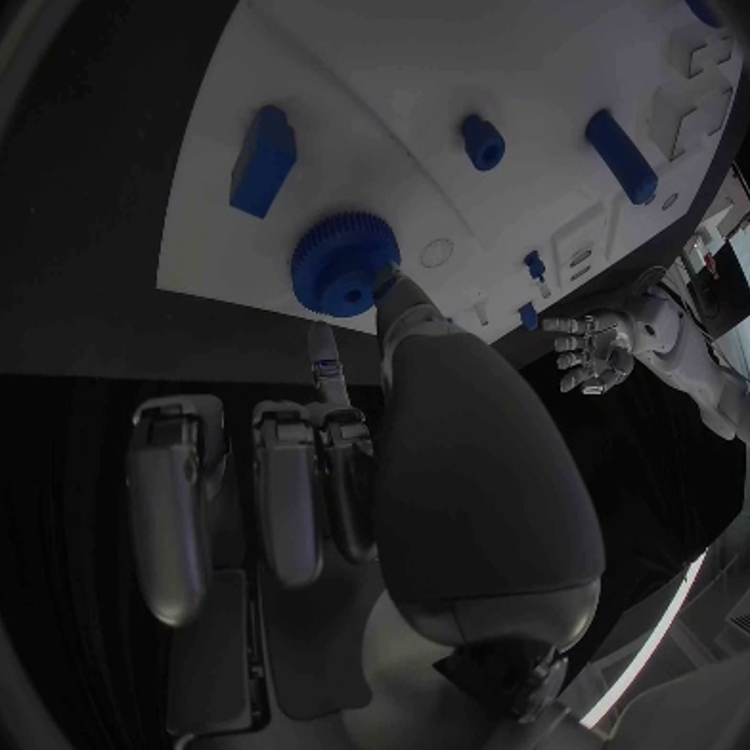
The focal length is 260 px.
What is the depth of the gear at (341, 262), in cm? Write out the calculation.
Physical size ≈ 5.4 cm
Opposite edges: (311, 311), (372, 214)
Apparent size = √((372 - 311)² + (311 - 214)²) = 115 px
Depth = focal length × physical size / apparent size = 260 × 5.4 / 115 = 12.2 cm
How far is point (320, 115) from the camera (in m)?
0.072
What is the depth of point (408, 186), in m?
0.112
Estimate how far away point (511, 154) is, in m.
0.091
